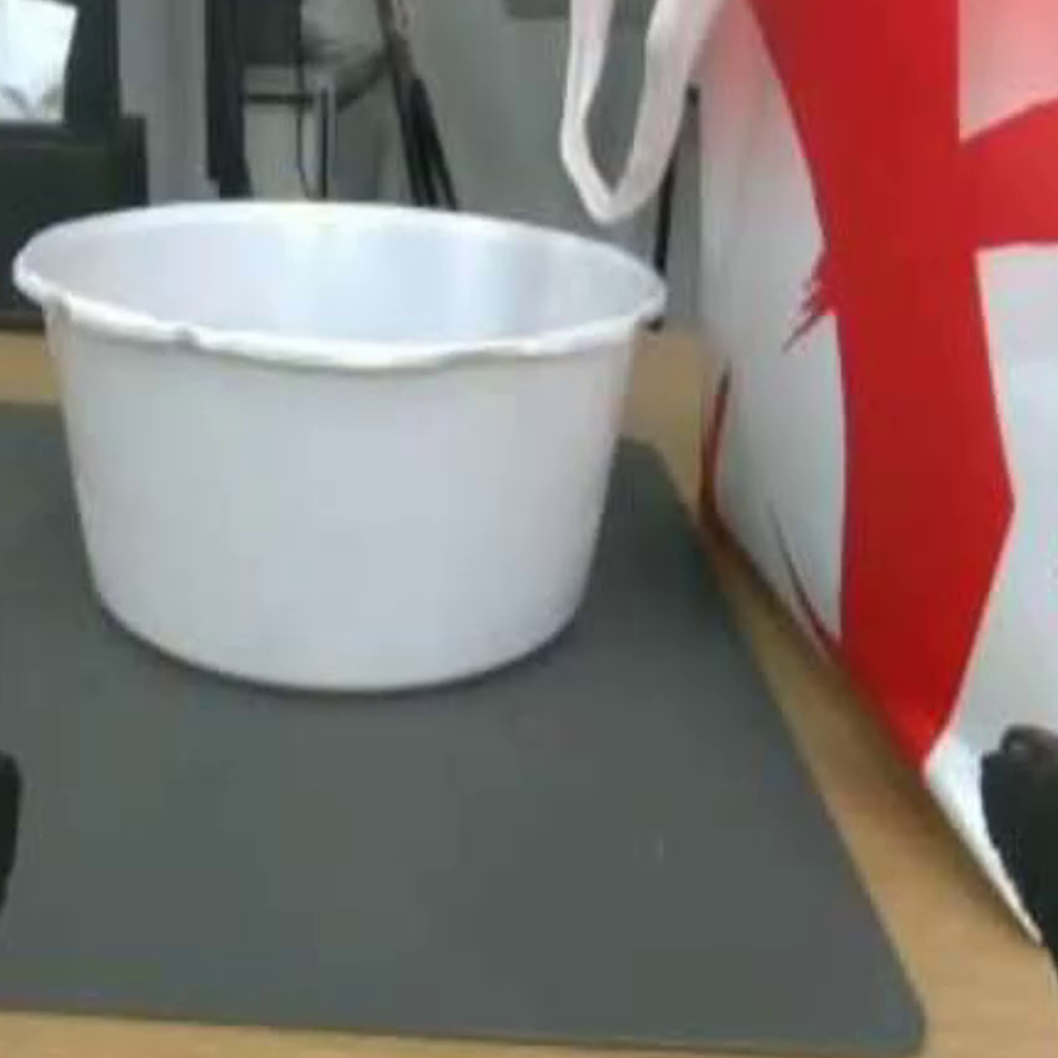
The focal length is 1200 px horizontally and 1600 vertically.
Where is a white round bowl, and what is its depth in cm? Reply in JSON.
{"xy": [344, 430], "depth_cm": 34.8}
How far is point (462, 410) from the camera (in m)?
0.352
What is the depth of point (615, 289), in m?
0.462
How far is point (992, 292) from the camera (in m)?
0.290
